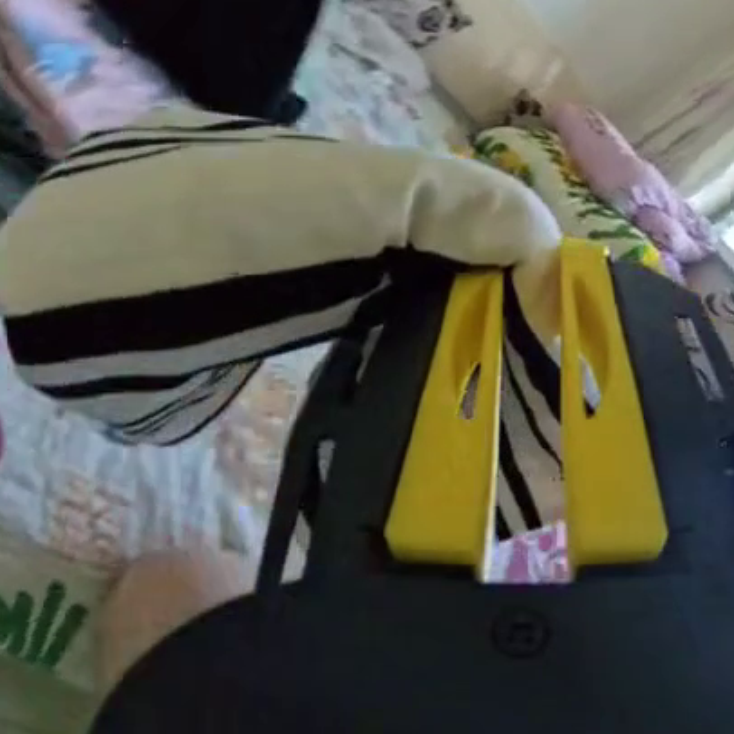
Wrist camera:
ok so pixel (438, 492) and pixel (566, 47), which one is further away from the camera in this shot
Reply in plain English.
I think pixel (566, 47).
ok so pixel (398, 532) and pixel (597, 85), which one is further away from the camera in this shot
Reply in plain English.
I think pixel (597, 85).
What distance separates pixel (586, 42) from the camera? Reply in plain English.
About 2.12 metres.
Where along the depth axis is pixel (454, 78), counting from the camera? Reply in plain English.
Maybe 2.22 metres.
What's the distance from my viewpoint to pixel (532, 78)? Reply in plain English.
It's 2.22 metres away.
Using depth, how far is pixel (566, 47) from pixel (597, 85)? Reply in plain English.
Around 0.31 metres, point to point.
